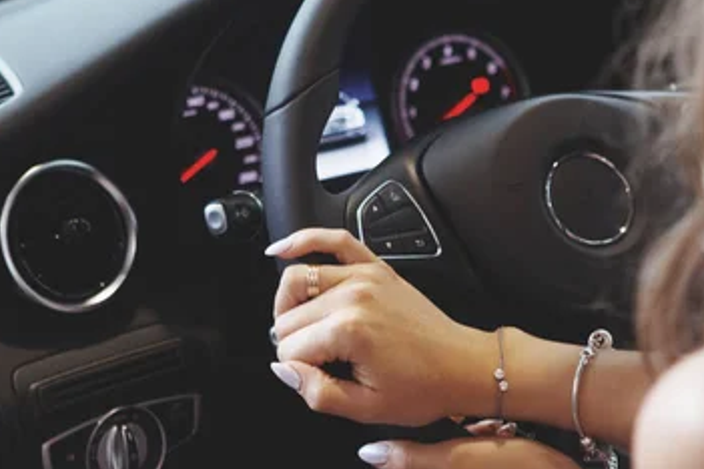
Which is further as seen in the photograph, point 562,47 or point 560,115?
point 562,47

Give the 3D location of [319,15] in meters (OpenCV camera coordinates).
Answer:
(-0.03, -0.18, 1.25)

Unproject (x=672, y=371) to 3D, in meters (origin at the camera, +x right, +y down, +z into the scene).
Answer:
(0.15, 0.07, 0.70)

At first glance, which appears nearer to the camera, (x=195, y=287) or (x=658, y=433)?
(x=658, y=433)

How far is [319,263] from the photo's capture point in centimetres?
119

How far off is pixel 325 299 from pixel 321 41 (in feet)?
0.79

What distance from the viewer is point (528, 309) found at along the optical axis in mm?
1347

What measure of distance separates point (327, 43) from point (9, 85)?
1.23 ft

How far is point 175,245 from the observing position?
154cm

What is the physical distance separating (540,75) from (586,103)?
1.10ft

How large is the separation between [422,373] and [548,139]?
33 centimetres

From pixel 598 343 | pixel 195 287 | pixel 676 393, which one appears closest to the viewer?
pixel 676 393

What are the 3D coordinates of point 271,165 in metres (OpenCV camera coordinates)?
(-0.07, -0.06, 1.22)

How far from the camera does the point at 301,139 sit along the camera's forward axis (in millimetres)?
1218

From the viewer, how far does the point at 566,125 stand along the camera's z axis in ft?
4.52

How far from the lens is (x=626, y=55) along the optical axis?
163cm

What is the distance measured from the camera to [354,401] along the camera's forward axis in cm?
112

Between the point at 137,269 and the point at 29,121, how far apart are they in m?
0.19

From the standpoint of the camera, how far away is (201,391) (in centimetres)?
155

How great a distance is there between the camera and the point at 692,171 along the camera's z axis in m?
1.01

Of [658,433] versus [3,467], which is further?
[3,467]

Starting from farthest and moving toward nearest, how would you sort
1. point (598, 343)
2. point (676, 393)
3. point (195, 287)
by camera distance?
point (195, 287), point (598, 343), point (676, 393)

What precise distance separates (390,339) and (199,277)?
18.7 inches
